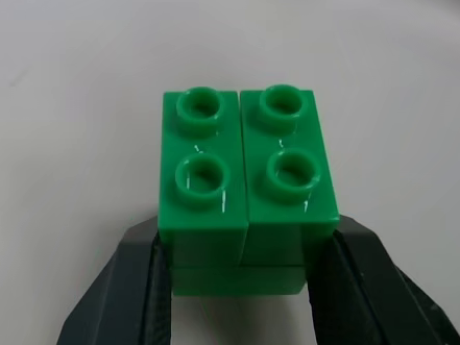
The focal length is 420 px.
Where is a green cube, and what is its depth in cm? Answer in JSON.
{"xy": [202, 216], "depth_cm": 7.7}
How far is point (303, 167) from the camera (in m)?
0.080
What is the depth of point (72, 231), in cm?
11.3
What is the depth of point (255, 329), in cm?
9.6
